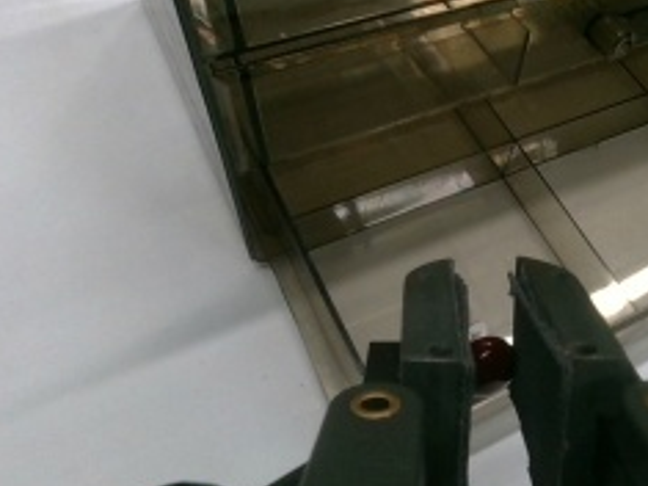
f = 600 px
Need the closer of the spot at x=153, y=225 and the spot at x=70, y=84 to the camera. Tell me briefly.
The spot at x=153, y=225, by the look of it.
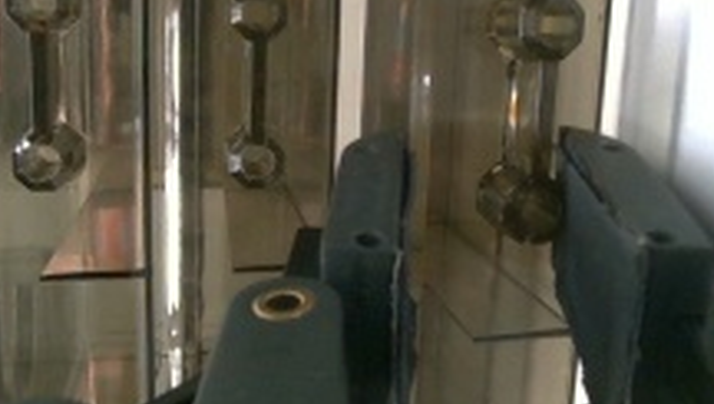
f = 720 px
Need the closer of the spot at x=358, y=107 and the spot at x=609, y=342 to the camera. Tell me briefly.
The spot at x=609, y=342, by the look of it.
